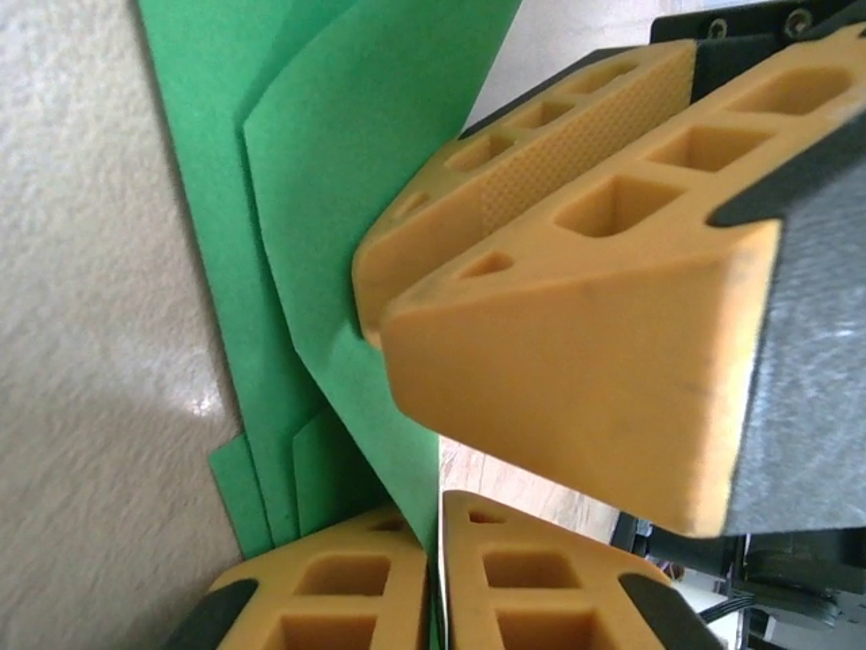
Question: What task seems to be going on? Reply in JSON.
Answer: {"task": "handling green sheets with two grippers"}

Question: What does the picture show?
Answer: Two orange robot grippers are working with flat green sheets over a pale, textured surface.

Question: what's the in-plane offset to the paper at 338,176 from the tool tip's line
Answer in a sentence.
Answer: Translate 1.3 centimetres left and 5.8 centimetres up.

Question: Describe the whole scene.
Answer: Several overlapping green sheets, which look like paper or thin card, lie on a light, textured surface. One orange gripper with black parts reaches in from the right, while another at the bottom edge has a sheet between its fingers. Dark equipment and a cable are visible at the lower right.

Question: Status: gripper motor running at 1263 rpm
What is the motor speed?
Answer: The gripper motor is running at 1263 rpm.

